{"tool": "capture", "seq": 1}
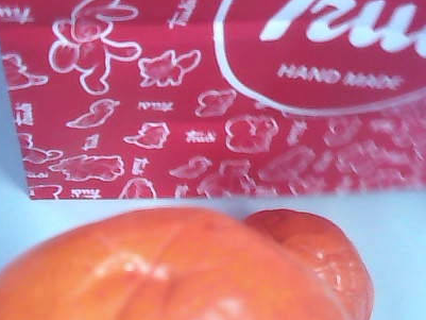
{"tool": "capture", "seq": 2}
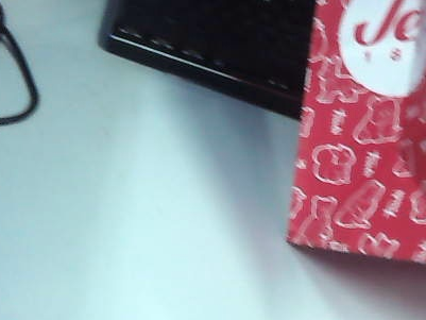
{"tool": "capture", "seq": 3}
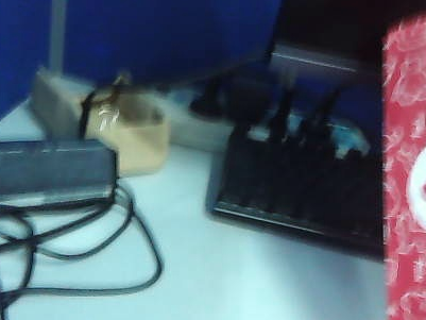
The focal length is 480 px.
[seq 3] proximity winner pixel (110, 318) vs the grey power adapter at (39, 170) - pixel (110, 318)
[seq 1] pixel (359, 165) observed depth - 25 cm
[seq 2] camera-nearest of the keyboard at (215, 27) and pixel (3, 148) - pixel (3, 148)
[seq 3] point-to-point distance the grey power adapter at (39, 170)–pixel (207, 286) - 16 cm
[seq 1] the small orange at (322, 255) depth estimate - 21 cm
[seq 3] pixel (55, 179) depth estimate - 38 cm
